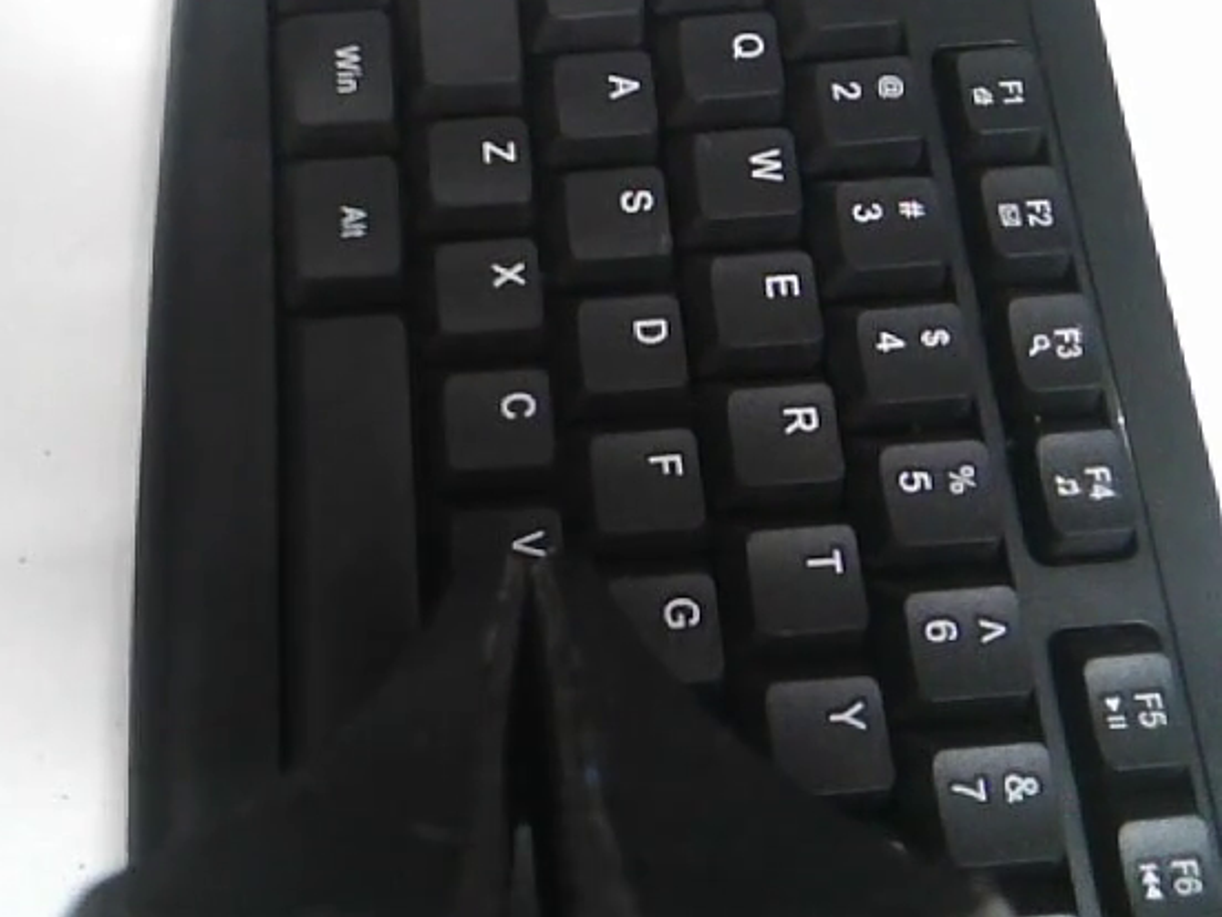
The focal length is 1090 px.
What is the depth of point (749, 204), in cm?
15.5
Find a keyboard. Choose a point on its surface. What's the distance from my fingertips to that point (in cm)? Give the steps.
Where the fingertips would meet: pixel (526, 689), depth ≈ 12.0 cm
Keyboard: pixel (687, 240), depth ≈ 15.5 cm
Ahead = object depth − fingertip depth = 15.5 − 12.0 = 3.5 cm
Right of the fingertips ≈ 2.3 cm
Down from the fingertips ≈ -5.4 cm
Total distance = √(ahead² + right² + down²) = √(3.5² + 2.3² + (-5.4)²) = 6.8 cm
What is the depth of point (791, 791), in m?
0.071
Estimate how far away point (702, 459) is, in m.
0.147
